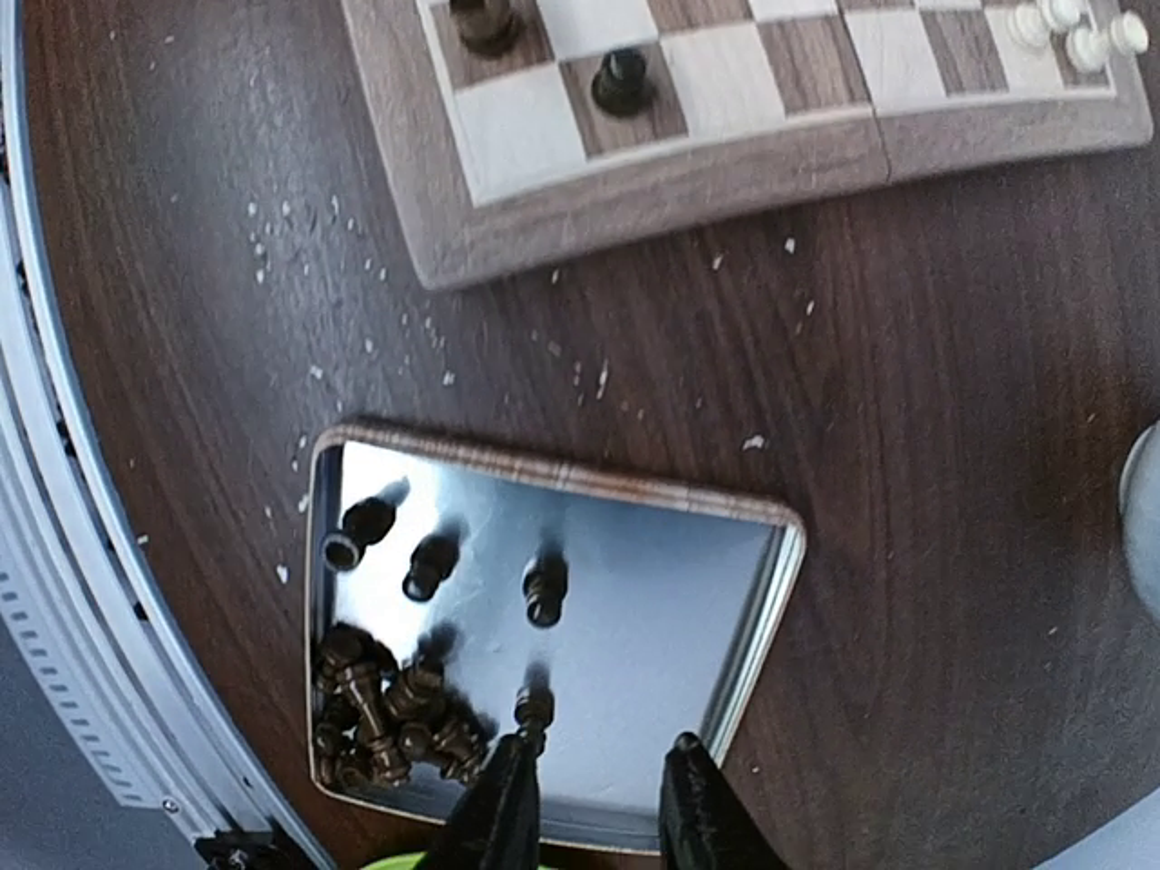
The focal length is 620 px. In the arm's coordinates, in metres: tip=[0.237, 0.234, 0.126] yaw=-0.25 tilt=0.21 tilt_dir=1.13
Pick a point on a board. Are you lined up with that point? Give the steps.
Board: at (791, 100)
Where the gripper would land: (582, 522)
Offset right in the image ~ 0.063 m
Offset up in the image ~ 0.132 m
Image right, in the arm's axes = (cos(yaw), sin(yaw)) = (cos(-0.25), sin(-0.25)) = (0.969, -0.247)
Image up, in the arm's axes = (-sin(yaw), cos(yaw)) = (0.247, 0.969)
Move = offset right * image right + offset up * image up = 0.063 * (0.969, -0.247) + 0.132 * (0.247, 0.969) = (0.094, 0.112) m
Goal = tip + move = (0.237, 0.234) + (0.094, 0.112) = (0.331, 0.346) m
Length of the move = sqrt(0.094**2 + 0.112**2) = 0.146 m
Lined up (within 0.02 m)? 0.146 >= 0.02, so no
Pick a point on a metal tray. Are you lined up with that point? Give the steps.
Metal tray: at (682, 571)
Where the gripper would land: (582, 522)
Offset right in the image ~ 0.035 m
Offset up in the image ~ -0.020 m
Image right, in the arm's axes = (cos(yaw), sin(yaw)) = (cos(-0.25), sin(-0.25)) = (0.969, -0.247)
Image up, in the arm's axes = (-sin(yaw), cos(yaw)) = (0.247, 0.969)
Move = offset right * image right + offset up * image up = 0.035 * (0.969, -0.247) + (-0.020) * (0.247, 0.969) = (0.029, -0.028) m
Goal = tip + move = (0.237, 0.234) + (0.029, -0.028) = (0.266, 0.206) m
Length of the move = sqrt(0.029**2 + (-0.028)**2) = 0.040 m
Lined up (within 0.02 m)? 0.040 >= 0.02, so no
